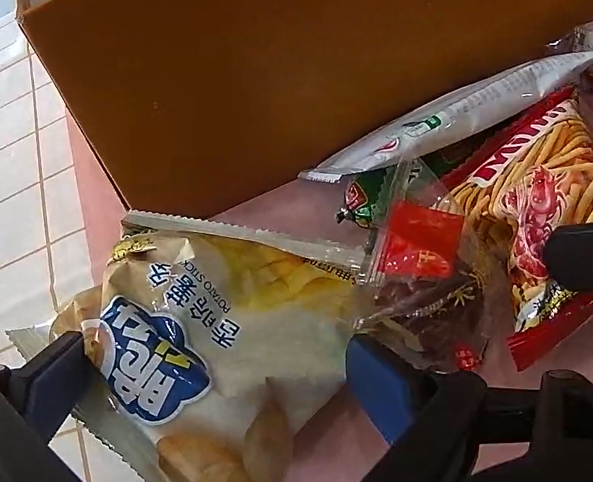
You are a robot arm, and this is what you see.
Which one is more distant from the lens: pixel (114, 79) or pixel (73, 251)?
pixel (73, 251)

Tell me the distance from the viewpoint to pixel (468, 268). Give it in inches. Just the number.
6.0

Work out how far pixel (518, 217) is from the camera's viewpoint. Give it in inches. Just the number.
6.0

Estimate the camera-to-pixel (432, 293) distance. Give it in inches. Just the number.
5.9

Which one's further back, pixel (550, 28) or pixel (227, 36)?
pixel (550, 28)

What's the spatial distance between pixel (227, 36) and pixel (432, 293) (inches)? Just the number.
4.0

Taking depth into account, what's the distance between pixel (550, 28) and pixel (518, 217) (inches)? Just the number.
5.2

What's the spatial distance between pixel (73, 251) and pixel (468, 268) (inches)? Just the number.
6.6

